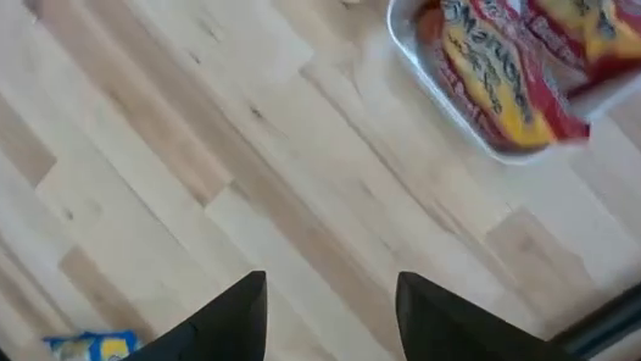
How should the TCP move vertically in its camera image, up or down, to point straight at the blue Maruchan noodle packet seen at 92,348?
Looks like down.
lateral offset of the blue Maruchan noodle packet seen at 92,348 from the gripper fingers? Report lengths in inches. A rough figure will do.
Estimate: 9 inches left.
how far ahead along the gripper direction is the blue Maruchan noodle packet seen at 92,348
Report lengths in inches. A rough figure will do.
Still 9 inches.
